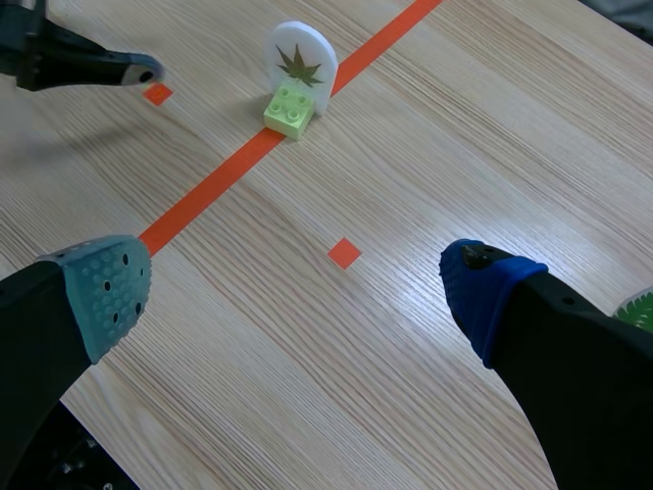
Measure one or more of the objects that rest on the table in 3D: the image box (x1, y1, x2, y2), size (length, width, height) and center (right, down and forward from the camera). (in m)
- light green toy brick: [264, 86, 314, 140], [0.034, 0.033, 0.023], [-0.030, -0.110, 0.338] m

